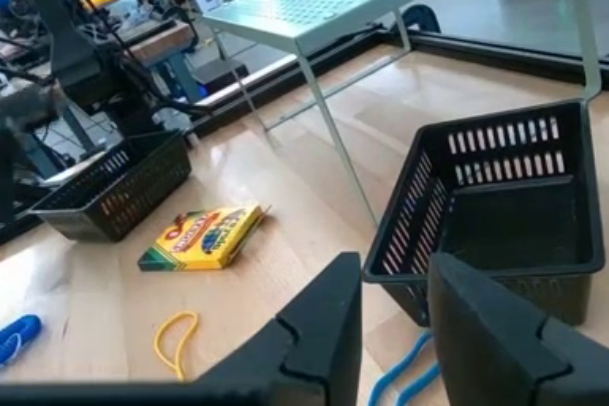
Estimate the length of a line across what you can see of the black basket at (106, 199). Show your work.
True size ~ 16.0 cm
Edges: (63, 233), (184, 143)
Size in the image = sqrt((184 - 63)**2 + (233 - 143)**2) = 151 px
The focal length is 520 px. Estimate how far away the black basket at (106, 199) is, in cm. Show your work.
Distance from the camera = focal length * true size / size in the image = 520 * 16.0 / 151 = 55.1 cm
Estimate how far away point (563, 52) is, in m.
0.476
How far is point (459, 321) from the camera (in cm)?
8.8
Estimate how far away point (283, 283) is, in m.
0.370
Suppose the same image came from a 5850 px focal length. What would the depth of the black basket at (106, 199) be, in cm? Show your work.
Distance from the camera = focal length * true size / size in the image = 5850 * 16.0 / 151 = 619.9 cm
